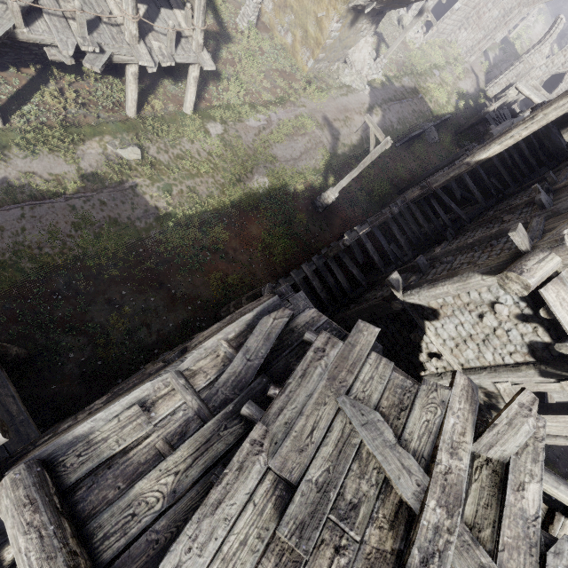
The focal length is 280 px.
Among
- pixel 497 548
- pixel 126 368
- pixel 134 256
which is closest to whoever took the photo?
pixel 497 548

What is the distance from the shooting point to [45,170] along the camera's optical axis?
9281mm

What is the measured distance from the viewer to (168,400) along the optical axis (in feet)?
13.4

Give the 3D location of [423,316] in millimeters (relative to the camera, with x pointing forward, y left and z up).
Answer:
(7723, -3801, -881)

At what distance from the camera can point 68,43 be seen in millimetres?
8305

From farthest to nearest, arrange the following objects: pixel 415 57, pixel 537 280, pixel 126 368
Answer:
pixel 415 57 → pixel 126 368 → pixel 537 280

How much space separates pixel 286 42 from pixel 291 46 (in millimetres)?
465

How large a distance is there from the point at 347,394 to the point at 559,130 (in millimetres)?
16247

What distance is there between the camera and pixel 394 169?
64.6 feet

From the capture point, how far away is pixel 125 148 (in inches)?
418

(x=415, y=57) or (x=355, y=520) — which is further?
(x=415, y=57)

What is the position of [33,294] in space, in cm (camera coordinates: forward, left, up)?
(819, 723, -29)

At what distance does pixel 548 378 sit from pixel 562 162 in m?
9.44

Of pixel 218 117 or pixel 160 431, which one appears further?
pixel 218 117

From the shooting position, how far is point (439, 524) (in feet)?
9.77

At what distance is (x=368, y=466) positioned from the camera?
11.1 feet

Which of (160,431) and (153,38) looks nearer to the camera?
(160,431)

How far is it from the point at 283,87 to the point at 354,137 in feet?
17.4

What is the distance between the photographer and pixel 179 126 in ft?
41.0

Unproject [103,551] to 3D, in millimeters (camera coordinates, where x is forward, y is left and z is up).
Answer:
(2971, 1889, -2799)

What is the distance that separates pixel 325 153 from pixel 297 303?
1377cm

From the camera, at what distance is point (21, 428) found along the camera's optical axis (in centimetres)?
549

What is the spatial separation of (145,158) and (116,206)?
8.37 ft
